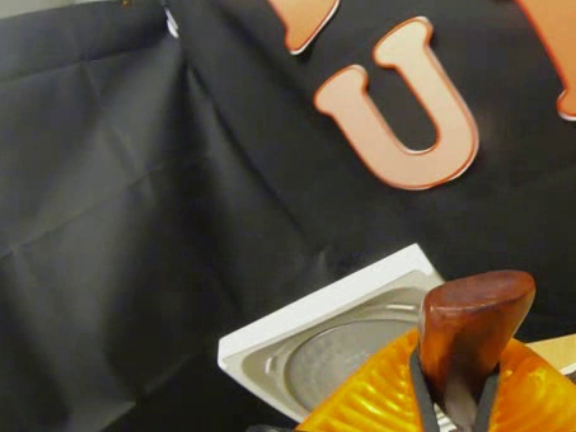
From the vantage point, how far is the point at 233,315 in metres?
0.855

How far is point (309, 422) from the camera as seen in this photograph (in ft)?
0.312

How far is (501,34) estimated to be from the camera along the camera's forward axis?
19.20 inches

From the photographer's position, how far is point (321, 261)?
999 millimetres

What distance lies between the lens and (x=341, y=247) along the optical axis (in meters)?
0.983

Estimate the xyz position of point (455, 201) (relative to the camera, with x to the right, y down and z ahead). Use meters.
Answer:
(0.308, -0.027, 0.704)

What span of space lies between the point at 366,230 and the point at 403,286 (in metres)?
0.612

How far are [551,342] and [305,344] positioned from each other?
547mm

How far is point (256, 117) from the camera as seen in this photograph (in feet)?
3.164

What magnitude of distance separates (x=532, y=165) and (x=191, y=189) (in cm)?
72.0

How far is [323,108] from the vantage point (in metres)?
0.808

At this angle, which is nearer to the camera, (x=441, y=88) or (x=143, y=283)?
(x=441, y=88)

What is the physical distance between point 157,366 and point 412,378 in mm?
760

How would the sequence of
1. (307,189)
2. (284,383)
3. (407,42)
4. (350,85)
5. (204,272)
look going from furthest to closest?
(307,189) → (204,272) → (350,85) → (407,42) → (284,383)

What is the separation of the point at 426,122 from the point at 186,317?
0.646 m

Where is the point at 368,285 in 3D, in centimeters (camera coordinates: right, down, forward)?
(6.2, 6.5, 32.5)

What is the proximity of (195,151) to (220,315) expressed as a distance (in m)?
0.426

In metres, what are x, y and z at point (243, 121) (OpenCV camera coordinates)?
(-0.120, -0.257, 0.996)

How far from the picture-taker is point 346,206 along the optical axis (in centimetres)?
91.5

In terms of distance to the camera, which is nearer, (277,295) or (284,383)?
(284,383)

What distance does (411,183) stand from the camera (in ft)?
2.467

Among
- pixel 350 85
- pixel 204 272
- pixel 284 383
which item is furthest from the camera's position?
pixel 204 272

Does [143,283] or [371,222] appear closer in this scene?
[143,283]
